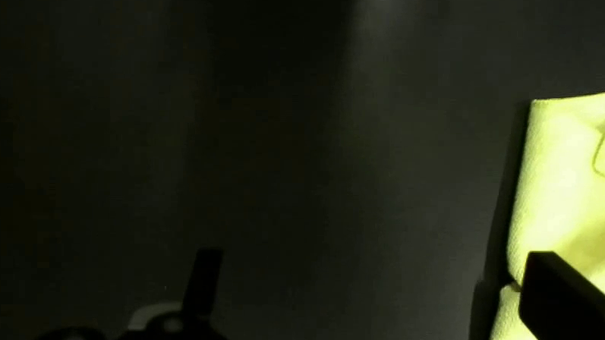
**Question:** How far is the point at (x=229, y=39) from where the picture was taken? Report lengths in centimetres. A rough figure will do. Don't use digits.
**Answer:** forty-one centimetres

**Question:** Is the point at (x=483, y=127) more than 20 centimetres from where the picture was taken? Answer yes or no.
**Answer:** yes

**Question:** Could you estimate how far the point at (x=336, y=198) is from the camera? Report lengths in centimetres. A rough figure will do. Don't use digits.
**Answer:** forty-one centimetres

**Question:** Distance between the point at (x=229, y=39) and the point at (x=128, y=29) please
Report lengths in centimetres. A rough figure will do. Don't use digits.
**Answer:** seven centimetres

